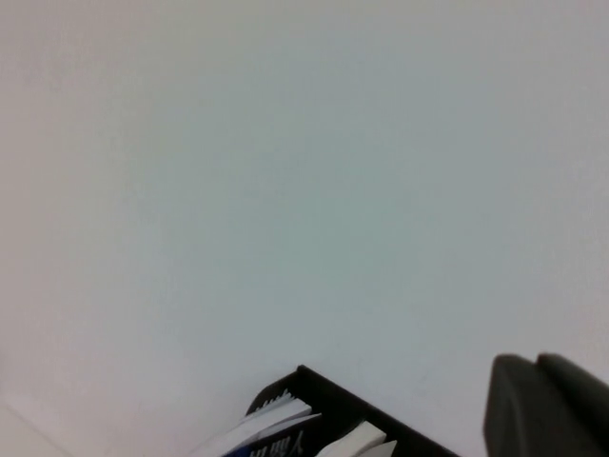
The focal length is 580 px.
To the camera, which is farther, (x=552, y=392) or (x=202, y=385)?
(x=202, y=385)

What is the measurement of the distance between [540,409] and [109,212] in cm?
61.7

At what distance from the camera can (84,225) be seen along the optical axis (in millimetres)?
670

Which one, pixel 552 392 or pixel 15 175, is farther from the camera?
pixel 15 175

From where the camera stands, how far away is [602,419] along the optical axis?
0.300 feet

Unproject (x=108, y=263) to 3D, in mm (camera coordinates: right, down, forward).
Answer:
(-223, 26, 665)

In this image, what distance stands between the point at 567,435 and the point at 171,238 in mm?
567

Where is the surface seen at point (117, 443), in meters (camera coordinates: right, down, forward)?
(-0.222, 0.242, 0.696)

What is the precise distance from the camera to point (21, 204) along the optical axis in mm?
708

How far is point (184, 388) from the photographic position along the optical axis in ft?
2.114

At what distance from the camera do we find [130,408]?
68.0 cm

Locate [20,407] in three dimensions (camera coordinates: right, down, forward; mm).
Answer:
(-345, 204, 711)

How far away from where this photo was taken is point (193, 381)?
0.637 m

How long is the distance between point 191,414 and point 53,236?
268mm

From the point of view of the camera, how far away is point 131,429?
684 millimetres

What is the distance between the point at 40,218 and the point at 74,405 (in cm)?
23.3

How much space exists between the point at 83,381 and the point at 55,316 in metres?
0.086

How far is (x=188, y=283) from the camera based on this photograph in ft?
2.035

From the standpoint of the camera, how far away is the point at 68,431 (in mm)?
701

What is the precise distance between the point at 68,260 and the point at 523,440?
0.676 meters

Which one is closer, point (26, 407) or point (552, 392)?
point (552, 392)
